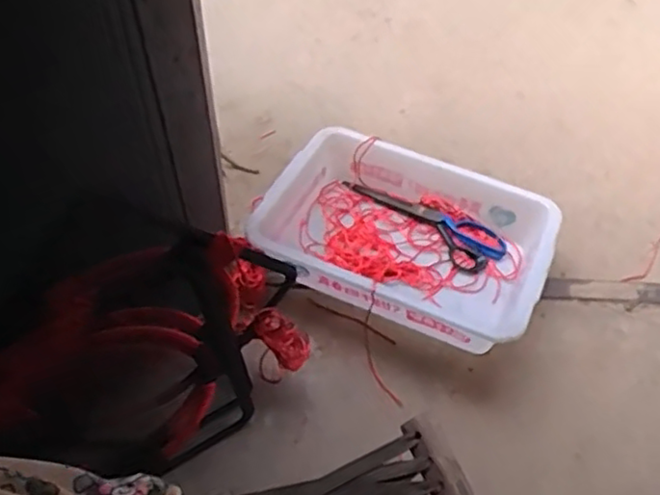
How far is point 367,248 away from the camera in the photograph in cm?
105.0

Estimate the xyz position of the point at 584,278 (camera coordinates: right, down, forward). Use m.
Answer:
(0.406, 0.050, 1.066)

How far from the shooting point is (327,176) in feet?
3.679

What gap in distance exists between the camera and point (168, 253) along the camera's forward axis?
26.74 inches

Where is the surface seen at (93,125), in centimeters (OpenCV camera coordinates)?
(-20.5, -10.6, 59.1)

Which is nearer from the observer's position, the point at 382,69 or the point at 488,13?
the point at 382,69

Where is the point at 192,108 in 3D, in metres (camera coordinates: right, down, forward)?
(-0.126, -0.128, 0.620)

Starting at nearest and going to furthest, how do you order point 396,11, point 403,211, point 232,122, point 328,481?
point 328,481 → point 403,211 → point 232,122 → point 396,11

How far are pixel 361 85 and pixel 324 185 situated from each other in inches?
11.04

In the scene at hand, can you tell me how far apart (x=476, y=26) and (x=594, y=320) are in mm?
738

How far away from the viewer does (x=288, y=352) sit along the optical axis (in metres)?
0.877

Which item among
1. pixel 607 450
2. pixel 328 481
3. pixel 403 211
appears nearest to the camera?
pixel 328 481

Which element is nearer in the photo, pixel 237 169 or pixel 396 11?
pixel 237 169

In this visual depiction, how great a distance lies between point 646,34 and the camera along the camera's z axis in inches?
56.18

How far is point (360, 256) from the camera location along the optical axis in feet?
3.400

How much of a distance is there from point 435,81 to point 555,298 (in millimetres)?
505

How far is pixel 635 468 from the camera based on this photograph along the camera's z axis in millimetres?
927

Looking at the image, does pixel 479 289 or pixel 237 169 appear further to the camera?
pixel 237 169

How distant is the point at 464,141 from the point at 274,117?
35.1 centimetres

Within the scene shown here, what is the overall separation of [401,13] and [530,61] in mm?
286

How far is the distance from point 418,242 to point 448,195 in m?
0.093

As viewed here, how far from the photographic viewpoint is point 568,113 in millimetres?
1303

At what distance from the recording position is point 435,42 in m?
1.382
